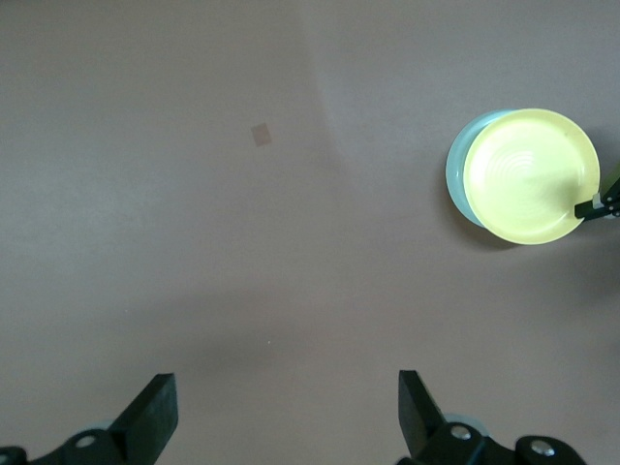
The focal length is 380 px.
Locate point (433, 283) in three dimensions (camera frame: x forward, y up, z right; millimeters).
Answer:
(576, -72, 185)

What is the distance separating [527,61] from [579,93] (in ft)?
0.30

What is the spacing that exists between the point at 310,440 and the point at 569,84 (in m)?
0.67

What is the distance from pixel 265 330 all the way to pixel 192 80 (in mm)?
392

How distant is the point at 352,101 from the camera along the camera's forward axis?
55.1cm

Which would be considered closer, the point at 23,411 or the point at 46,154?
the point at 46,154

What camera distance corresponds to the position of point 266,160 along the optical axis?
0.56 meters

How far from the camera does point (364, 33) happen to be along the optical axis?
542 mm

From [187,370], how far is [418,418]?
1.802 ft

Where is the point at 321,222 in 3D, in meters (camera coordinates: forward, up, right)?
(0.568, 0.022, 0.012)

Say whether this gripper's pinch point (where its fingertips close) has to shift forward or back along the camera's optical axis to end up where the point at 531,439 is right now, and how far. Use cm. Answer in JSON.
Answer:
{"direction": "back", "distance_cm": 6.4}

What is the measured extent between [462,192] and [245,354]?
1.330ft

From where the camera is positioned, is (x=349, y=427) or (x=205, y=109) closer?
(x=205, y=109)

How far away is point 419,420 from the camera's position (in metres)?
0.12

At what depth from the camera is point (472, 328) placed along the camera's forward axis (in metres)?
0.58

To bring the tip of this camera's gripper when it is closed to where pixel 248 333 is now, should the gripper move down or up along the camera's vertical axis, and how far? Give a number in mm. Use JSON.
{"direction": "down", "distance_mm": 89}

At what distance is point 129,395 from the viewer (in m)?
0.60

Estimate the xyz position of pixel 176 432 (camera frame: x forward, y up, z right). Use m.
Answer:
(0.601, -0.316, -0.220)

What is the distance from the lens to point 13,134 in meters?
0.56

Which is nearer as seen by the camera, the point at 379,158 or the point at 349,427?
the point at 379,158

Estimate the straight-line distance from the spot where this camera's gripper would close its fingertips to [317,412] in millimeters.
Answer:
483

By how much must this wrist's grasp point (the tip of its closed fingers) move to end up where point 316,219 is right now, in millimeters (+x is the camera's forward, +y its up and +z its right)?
(403, 88, 15)

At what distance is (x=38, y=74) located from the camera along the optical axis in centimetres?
55.1

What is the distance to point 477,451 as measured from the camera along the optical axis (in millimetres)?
96

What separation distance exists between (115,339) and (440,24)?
0.68m
